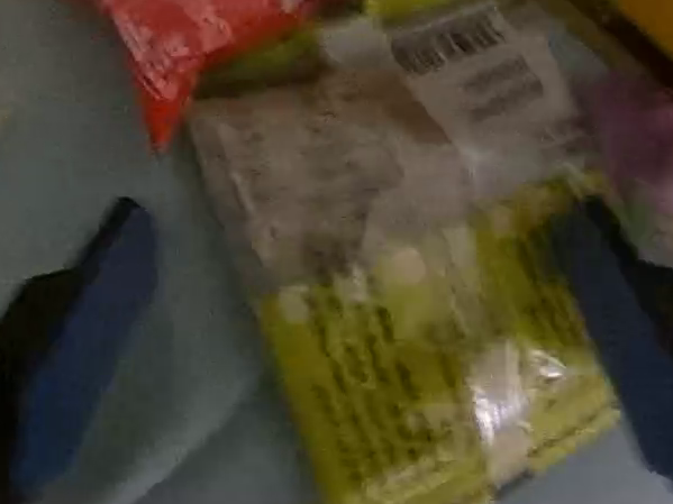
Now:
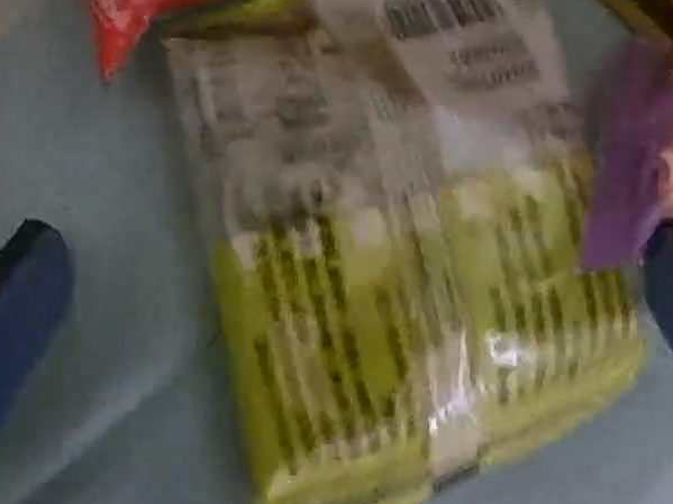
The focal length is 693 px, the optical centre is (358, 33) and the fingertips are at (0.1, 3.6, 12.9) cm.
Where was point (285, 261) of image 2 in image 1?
[334, 307]
